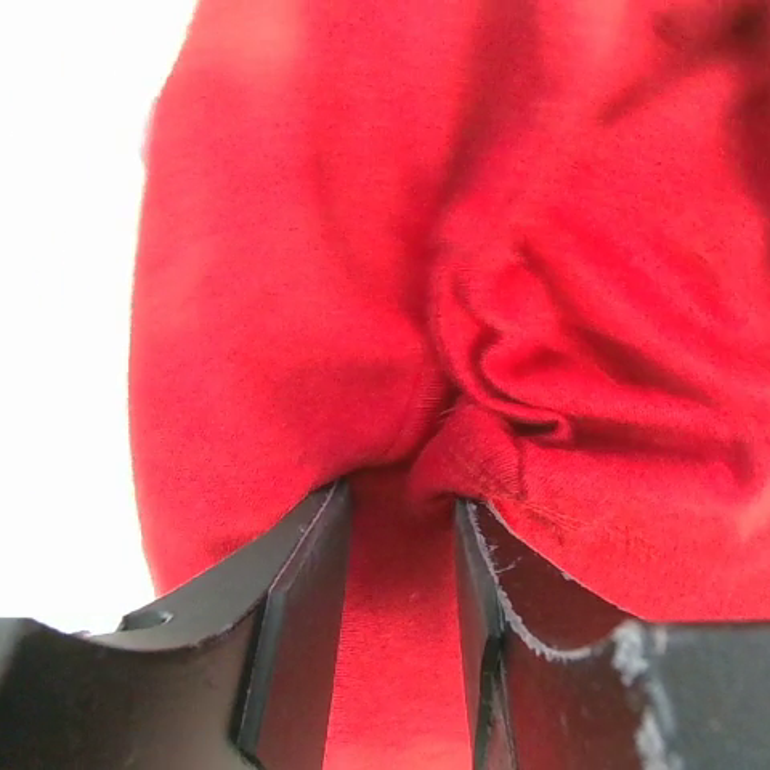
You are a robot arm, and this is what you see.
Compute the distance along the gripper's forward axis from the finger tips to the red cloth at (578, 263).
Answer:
1.2 in
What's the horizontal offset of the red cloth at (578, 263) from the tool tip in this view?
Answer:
Right: 1.6 in
